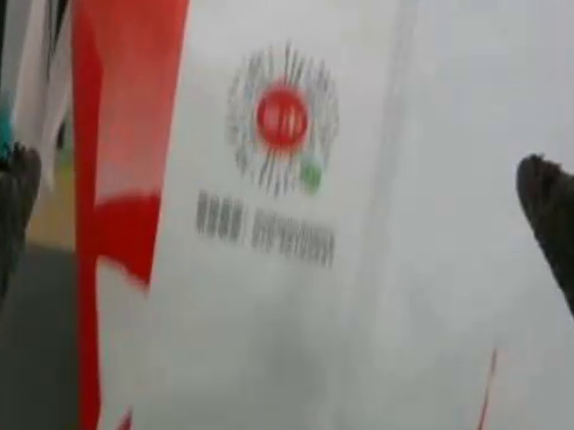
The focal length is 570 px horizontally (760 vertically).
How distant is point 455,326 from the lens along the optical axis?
9.19 inches

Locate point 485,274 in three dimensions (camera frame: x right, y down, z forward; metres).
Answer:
(0.077, 0.017, 0.232)

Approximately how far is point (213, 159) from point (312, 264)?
5.1 centimetres

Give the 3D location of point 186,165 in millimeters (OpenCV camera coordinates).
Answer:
(-41, -15, 232)

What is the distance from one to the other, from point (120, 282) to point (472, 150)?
150mm

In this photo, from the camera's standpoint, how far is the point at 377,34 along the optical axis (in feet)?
0.739

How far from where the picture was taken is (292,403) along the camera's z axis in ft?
0.772

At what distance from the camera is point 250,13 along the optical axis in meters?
0.226

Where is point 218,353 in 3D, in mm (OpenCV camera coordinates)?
(-29, 42, 235)

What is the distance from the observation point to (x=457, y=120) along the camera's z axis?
8.95 inches

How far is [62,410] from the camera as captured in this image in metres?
0.386

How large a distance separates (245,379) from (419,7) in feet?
0.429

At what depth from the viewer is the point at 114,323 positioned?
24.3 cm

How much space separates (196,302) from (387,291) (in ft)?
0.252

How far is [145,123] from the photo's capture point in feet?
0.770

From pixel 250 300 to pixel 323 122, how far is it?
0.202 ft

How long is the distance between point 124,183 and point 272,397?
91mm

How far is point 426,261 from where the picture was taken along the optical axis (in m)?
0.231
